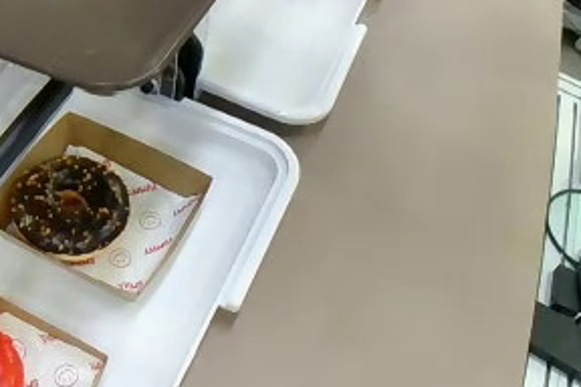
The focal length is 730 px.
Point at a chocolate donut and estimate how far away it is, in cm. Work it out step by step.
Position in the image: (69, 206)
Edges: (11, 207), (128, 207)
Apparent size = 128 − 11 = 117 px
Real size ≈ 9.2 cm
Distance = focal length × real size / apparent size = 730 × 9.2 / 117 = 57.4 cm
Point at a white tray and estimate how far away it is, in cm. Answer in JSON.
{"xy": [281, 35], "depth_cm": 76.4}
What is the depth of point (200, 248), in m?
0.585
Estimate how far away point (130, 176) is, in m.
0.608
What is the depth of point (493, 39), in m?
0.858
